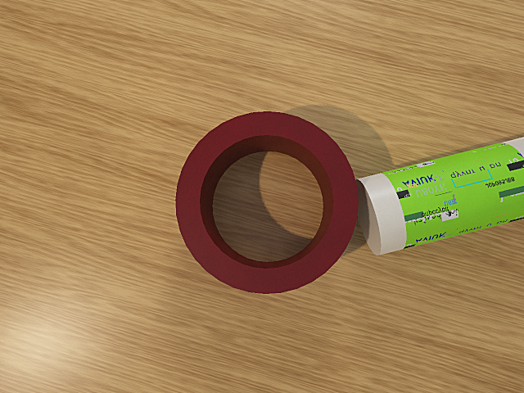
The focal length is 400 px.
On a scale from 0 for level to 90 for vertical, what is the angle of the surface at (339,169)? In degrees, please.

About 0°.

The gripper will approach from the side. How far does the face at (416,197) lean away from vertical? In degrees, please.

About 80°.

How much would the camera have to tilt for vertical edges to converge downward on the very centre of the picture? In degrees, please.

About 5°.

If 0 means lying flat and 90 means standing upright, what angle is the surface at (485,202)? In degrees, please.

About 19°.

